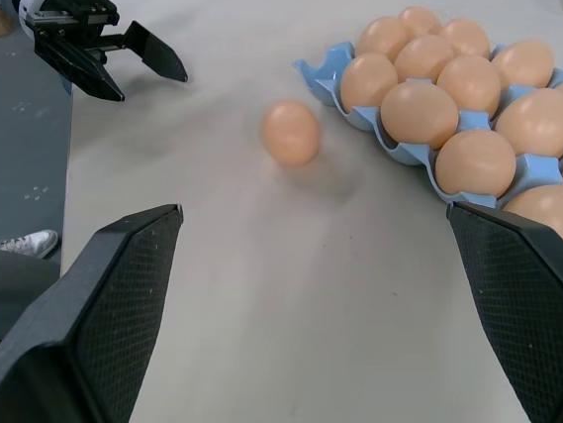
[request] the egg, width
(in mm) Return JSON.
[reply] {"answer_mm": 39}
[request] The carton — depth in mm? Return JSON.
[reply] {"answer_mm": 320}
[request] Give me the range from the camera to the egg. (in mm) Return JSON.
[reply] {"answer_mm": 254}
